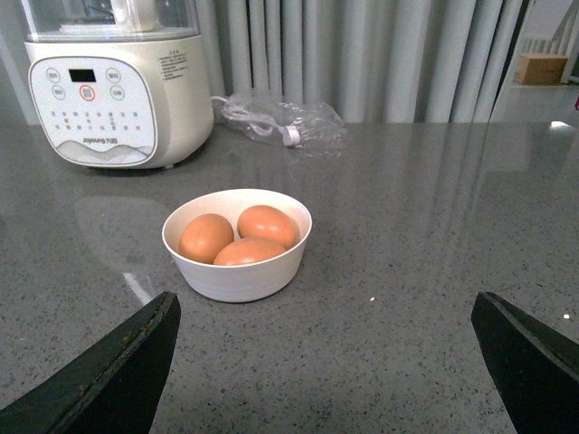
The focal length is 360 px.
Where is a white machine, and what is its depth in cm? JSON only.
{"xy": [119, 85], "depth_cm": 40.2}
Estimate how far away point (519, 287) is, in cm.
28.3
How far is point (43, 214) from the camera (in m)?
0.393
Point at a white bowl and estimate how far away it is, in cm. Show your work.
Location: (233, 284)
Endpoints: (166, 245), (304, 245)
Size in the image = 304 - 166 = 138 px
Actual size ~ 10.2 cm
Depth = focal length * actual size / size in the image = 360 * 10.2 / 138 = 26.6 cm
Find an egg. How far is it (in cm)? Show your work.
Location: (260, 221)
Endpoints: (239, 217), (298, 232)
Size in the image = sqrt((298 - 239)**2 + (232 - 217)**2) = 61 px
Actual size ~ 5.2 cm
Depth = focal length * actual size / size in the image = 360 * 5.2 / 61 = 30.7 cm
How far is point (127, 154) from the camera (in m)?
0.444
